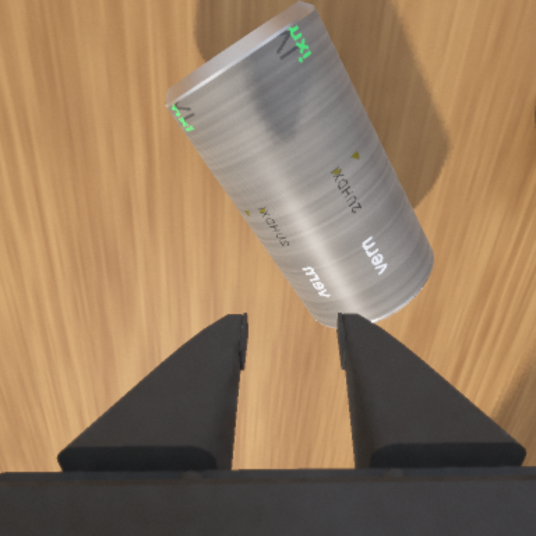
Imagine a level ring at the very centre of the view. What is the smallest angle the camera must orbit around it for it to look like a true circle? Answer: 29°
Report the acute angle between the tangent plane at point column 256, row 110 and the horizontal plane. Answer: 1°
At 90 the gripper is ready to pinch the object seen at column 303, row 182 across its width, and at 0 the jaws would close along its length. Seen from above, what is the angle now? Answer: 60°
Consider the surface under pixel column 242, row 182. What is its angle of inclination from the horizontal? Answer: 37°
